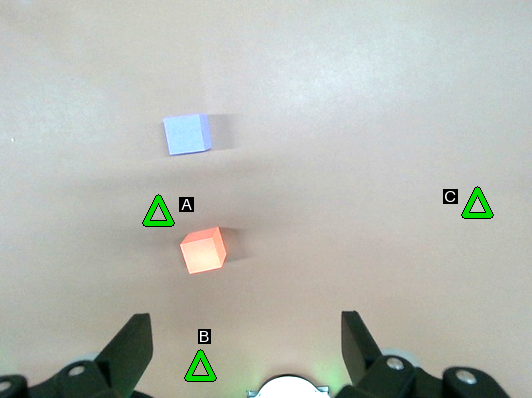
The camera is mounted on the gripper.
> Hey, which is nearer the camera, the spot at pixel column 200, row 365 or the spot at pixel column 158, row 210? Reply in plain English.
The nearer one is the spot at pixel column 158, row 210.
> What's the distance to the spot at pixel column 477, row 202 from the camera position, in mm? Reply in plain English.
Roughly 607mm.
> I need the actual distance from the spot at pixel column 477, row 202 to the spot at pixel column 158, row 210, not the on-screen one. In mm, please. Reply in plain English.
approx 613mm
